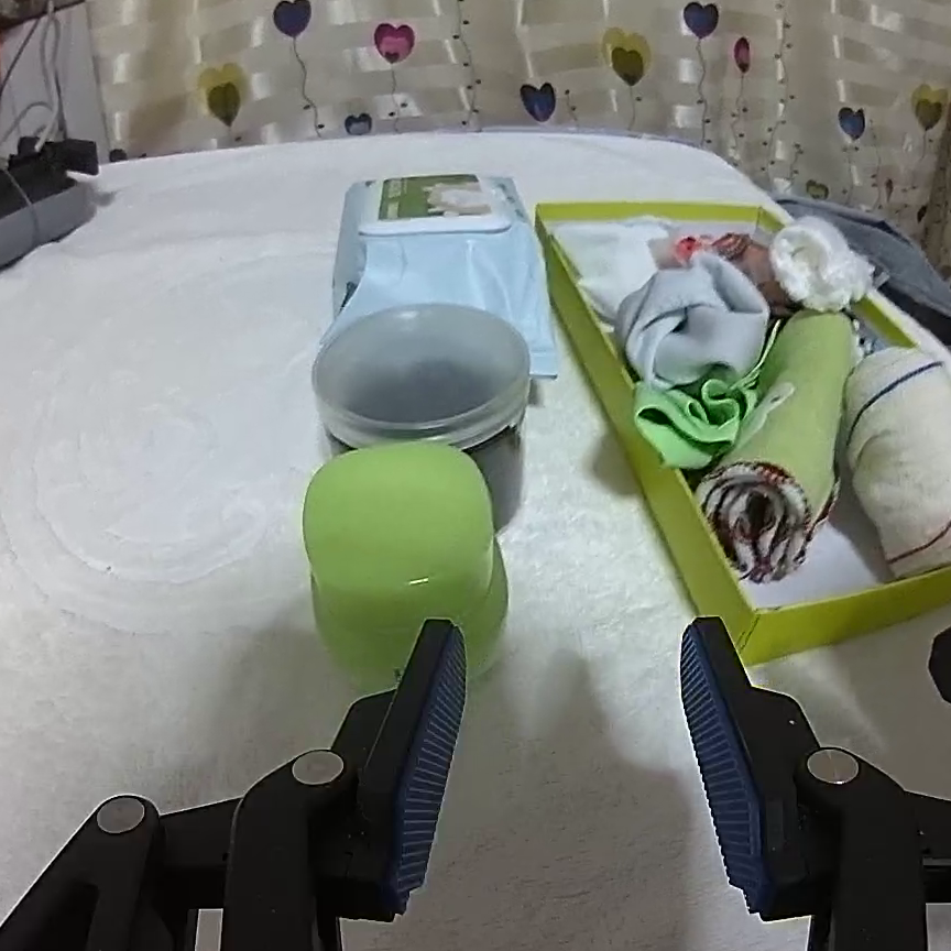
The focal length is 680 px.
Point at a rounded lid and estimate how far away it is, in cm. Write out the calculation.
Position in the image: (432, 369)
Edges: (312, 374), (528, 377)
Size in pixels = sqrt((528 - 312)**2 + (377 - 374)**2) = 216 px
True size ~ 6.9 cm
Depth = focal length * true size / size in pixels = 680 * 6.9 / 216 = 21.7 cm
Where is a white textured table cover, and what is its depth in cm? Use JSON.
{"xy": [9, 588], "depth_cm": 18.9}
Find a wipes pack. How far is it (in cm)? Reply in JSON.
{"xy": [456, 240], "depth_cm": 25.9}
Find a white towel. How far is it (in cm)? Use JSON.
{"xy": [920, 478], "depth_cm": 20.4}
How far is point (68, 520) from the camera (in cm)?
21.8
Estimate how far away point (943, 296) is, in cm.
69.0
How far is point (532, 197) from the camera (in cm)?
46.3
